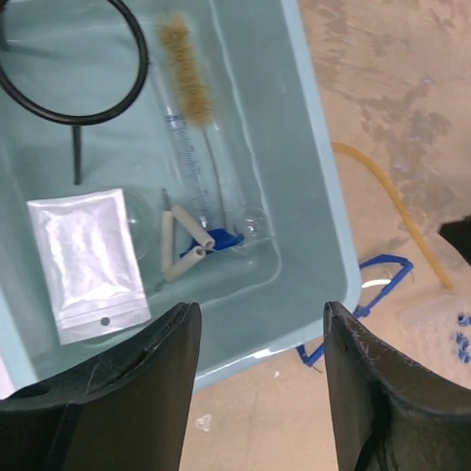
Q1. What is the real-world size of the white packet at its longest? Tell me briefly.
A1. Looks like 95 millimetres.

